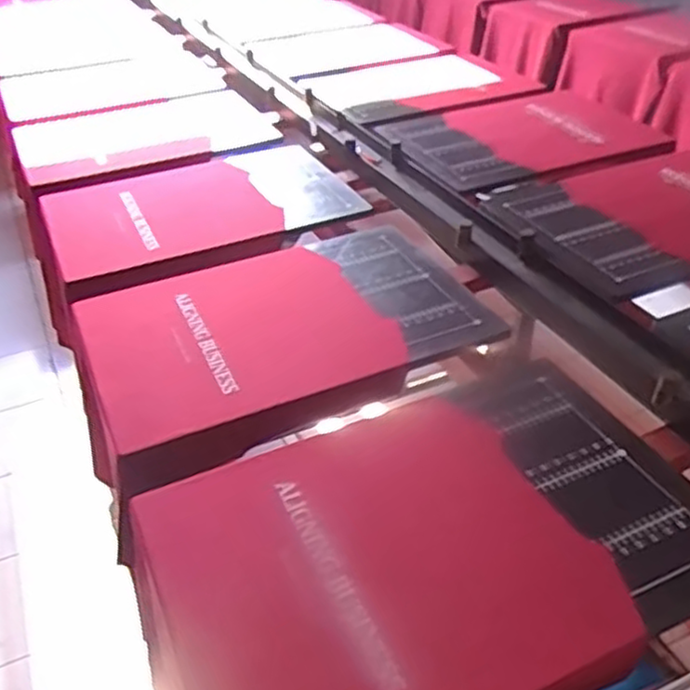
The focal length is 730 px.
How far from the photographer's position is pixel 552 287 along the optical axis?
3.859ft

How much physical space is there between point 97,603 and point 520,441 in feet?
3.73

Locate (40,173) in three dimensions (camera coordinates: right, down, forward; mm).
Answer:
(-641, -361, 1539)

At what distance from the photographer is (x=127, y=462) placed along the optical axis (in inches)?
35.60

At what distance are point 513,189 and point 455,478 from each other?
0.81m

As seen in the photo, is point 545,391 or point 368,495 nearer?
point 368,495

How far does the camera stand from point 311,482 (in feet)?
2.80

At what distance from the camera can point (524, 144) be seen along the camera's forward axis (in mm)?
1728

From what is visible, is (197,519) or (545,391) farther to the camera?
(545,391)

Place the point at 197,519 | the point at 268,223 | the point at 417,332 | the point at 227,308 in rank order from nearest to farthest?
the point at 197,519 → the point at 417,332 → the point at 227,308 → the point at 268,223

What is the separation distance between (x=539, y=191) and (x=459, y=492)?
2.646ft

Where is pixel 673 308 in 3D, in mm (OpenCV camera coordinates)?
(506, -57, 1125)

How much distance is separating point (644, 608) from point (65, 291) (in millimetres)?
941

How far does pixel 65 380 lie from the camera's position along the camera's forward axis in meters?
2.24

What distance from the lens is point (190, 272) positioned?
4.028ft

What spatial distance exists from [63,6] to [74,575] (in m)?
1.60

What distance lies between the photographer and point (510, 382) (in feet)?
3.20

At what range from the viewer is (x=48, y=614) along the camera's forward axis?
1.57 meters

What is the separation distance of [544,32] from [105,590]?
2.15m

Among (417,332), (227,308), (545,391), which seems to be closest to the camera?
(545,391)

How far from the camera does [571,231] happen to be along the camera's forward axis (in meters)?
1.31

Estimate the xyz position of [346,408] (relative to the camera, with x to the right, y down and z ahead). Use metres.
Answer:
(0.002, 0.085, 0.980)

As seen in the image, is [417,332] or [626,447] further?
[417,332]
